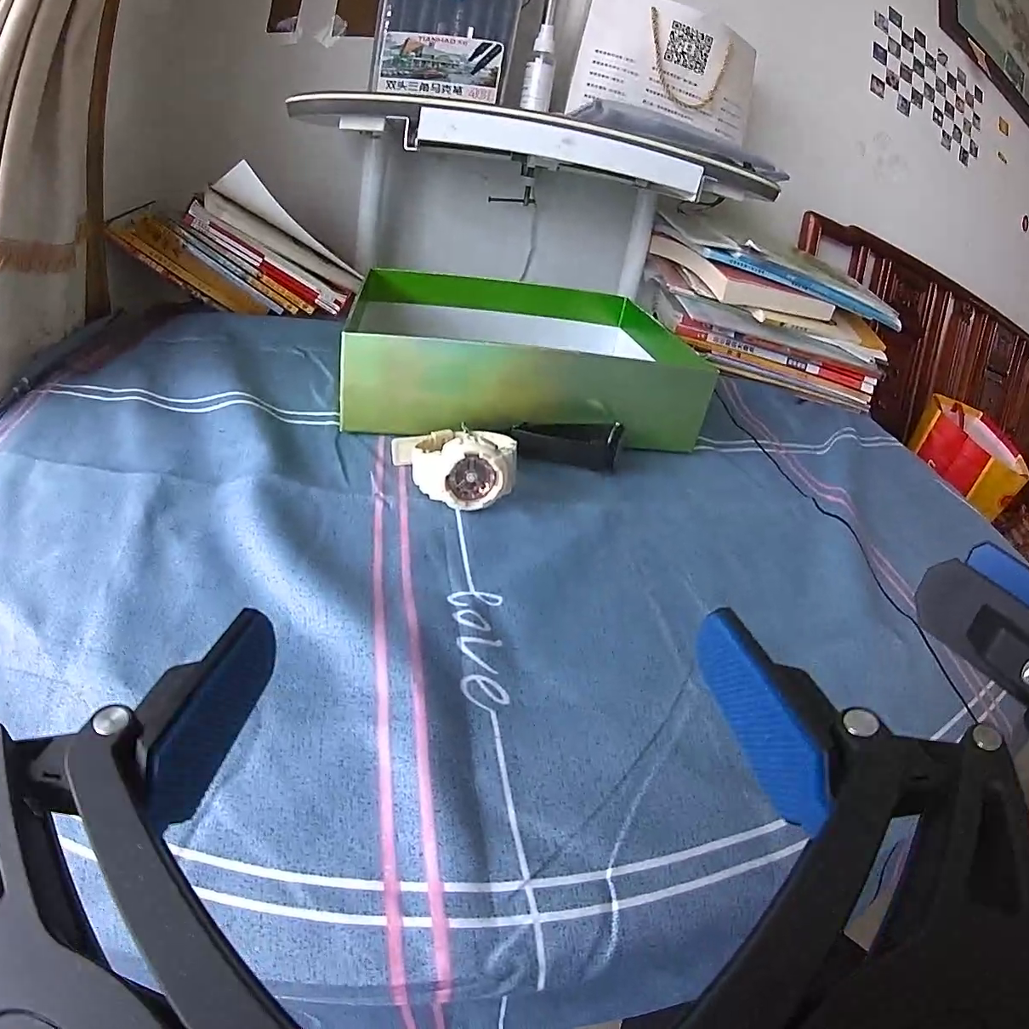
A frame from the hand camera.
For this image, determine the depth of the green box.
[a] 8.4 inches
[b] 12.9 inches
b

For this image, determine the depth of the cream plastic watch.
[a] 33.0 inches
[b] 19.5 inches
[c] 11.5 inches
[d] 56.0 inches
c

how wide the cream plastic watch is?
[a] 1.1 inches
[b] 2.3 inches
b

